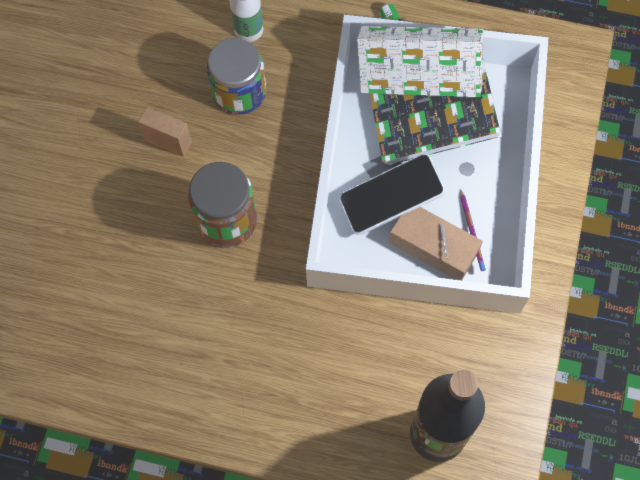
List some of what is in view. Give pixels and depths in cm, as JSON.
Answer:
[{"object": "pencil", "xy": [471, 228], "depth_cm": 150.6}]

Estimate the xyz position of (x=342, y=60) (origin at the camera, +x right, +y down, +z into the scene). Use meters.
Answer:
(0.033, -0.260, 1.541)

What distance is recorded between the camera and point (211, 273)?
1508 millimetres

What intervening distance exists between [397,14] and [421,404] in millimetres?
658

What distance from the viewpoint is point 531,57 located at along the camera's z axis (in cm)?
158.6

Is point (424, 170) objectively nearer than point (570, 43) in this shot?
Yes

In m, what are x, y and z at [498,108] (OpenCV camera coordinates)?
(0.267, -0.197, 1.591)

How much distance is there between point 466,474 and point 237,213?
0.46 meters

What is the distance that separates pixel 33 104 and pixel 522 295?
0.78 meters

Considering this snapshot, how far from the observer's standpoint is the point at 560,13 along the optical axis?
2.56 m

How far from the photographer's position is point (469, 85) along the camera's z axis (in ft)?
4.91

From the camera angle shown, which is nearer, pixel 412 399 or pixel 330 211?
pixel 412 399

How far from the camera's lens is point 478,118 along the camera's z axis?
1516mm

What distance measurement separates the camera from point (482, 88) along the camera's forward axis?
1529 mm

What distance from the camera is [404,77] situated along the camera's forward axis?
150.8 cm

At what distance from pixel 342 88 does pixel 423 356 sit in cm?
41.0

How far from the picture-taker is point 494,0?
257.3 centimetres
